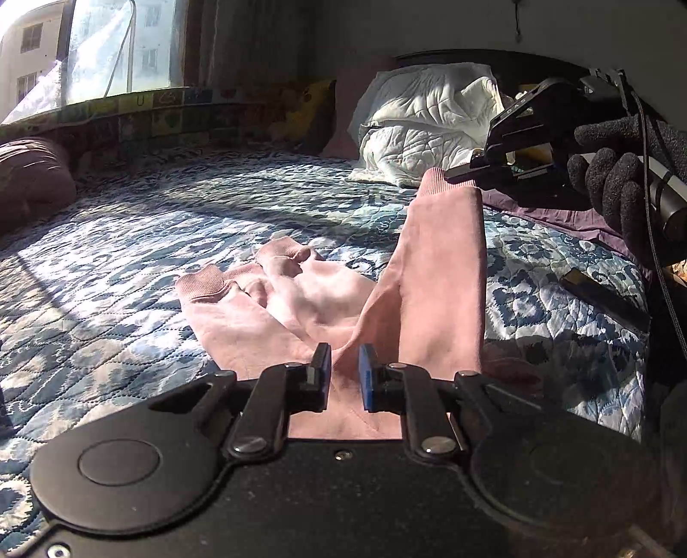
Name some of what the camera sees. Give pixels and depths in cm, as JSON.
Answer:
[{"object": "quilt", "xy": [107, 257], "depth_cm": 42.2}]

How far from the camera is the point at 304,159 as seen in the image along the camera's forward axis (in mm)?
1341

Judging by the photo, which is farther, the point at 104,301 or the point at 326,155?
the point at 326,155

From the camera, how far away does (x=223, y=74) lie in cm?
139.1

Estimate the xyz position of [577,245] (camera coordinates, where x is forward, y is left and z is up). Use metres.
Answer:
(0.568, -0.511, 0.069)

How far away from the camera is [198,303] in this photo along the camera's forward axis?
1.006ft

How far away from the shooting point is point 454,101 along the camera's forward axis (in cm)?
84.8

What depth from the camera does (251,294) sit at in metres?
0.337

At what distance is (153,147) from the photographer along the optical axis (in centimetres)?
135.6

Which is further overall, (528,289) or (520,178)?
(528,289)

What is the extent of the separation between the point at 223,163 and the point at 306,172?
0.454 m

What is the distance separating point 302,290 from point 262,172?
0.899 m

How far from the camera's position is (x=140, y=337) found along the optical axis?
0.266 meters

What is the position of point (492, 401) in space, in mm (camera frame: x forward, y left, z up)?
(79, -41, -35)

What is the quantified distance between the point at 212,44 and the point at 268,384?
1859mm

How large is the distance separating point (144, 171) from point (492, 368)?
155.6cm

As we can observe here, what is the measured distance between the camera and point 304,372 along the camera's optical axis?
109mm
